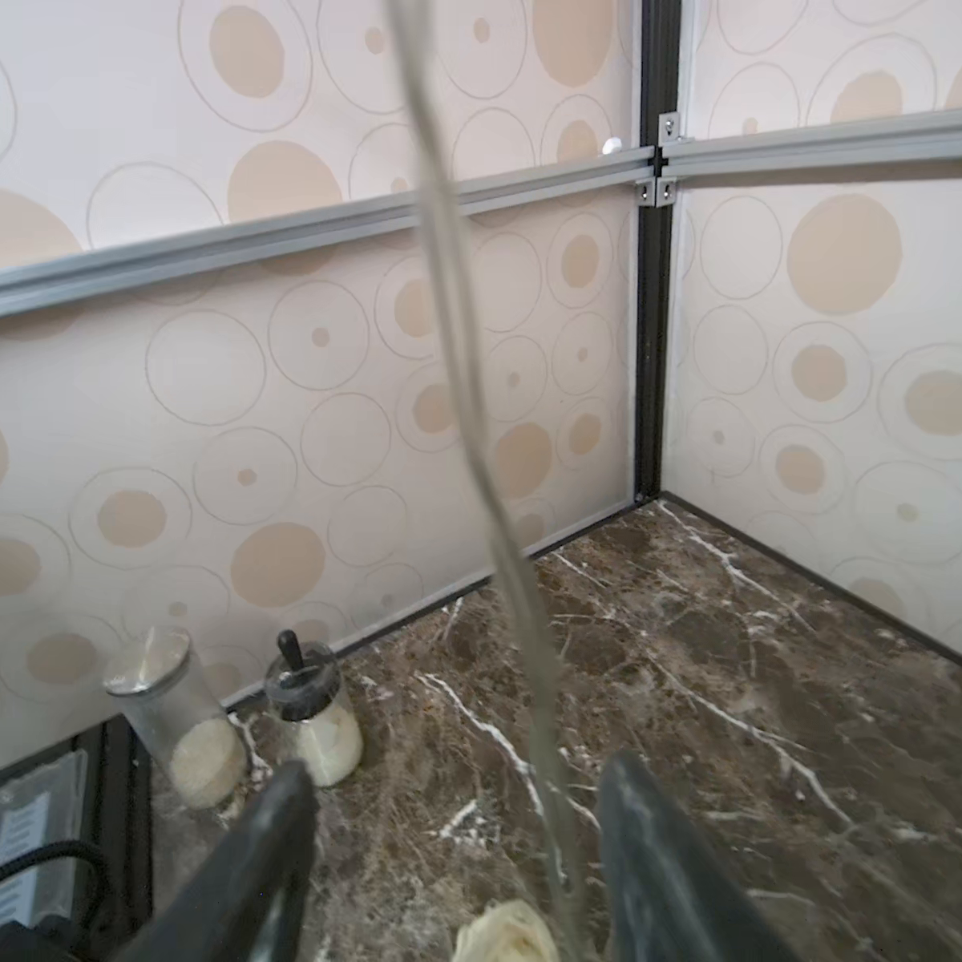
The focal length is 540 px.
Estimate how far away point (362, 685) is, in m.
0.581
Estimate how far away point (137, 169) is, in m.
0.436
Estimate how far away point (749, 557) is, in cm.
65.9
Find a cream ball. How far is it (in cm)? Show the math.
Location: (507, 931)
Edges: (459, 931), (550, 931)
Size in the image = 550 - 459 = 91 px
True size ≈ 6.4 cm
Depth = focal length · true size / size in the image = 540 · 6.4 / 91 = 38.0 cm
